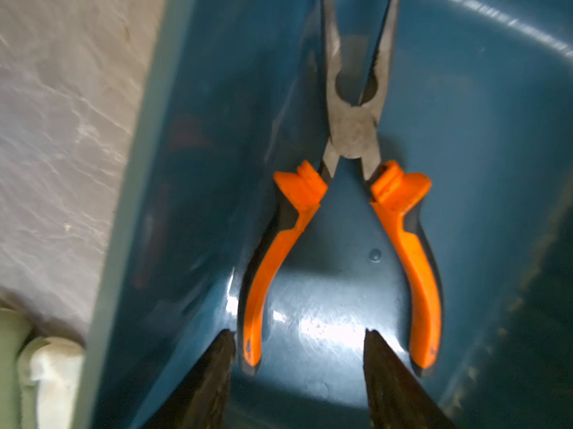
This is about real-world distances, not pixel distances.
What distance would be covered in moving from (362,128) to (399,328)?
0.095 meters

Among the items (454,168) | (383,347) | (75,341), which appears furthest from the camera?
(75,341)

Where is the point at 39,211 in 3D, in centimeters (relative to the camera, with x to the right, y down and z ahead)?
(-12.7, -0.2, 12.8)

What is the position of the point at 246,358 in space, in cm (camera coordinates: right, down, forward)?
(-1.7, 6.0, 10.9)

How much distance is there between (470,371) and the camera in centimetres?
12.3

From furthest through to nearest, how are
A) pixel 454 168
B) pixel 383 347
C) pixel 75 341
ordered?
1. pixel 75 341
2. pixel 454 168
3. pixel 383 347

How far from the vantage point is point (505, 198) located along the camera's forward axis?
0.349 ft

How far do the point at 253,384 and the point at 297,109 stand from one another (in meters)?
0.136

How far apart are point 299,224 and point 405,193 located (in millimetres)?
42

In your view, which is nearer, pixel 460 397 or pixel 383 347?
pixel 383 347

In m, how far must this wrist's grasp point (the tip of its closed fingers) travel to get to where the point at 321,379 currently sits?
0.052

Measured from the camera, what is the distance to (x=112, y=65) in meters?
0.112

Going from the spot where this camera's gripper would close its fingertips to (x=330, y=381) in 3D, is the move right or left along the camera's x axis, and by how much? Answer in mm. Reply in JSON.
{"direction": "right", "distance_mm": 20}

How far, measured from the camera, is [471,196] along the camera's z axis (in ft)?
0.352

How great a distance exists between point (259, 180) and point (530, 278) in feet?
0.446

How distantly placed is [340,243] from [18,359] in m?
0.173

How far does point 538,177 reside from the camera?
4.07 inches

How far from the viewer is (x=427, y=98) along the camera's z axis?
0.331ft

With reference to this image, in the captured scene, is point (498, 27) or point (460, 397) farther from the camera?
point (460, 397)

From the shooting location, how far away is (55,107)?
0.386ft

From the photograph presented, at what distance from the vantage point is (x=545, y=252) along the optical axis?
0.108 m

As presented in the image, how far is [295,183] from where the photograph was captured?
9.2cm

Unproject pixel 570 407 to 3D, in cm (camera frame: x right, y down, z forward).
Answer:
(10.7, 6.8, 8.8)

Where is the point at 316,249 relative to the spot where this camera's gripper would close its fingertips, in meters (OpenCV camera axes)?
(0.011, -0.032, 0.021)

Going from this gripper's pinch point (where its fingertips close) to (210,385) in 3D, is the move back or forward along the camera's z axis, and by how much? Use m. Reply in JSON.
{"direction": "back", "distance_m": 0.018}

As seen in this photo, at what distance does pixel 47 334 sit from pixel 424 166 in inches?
8.54
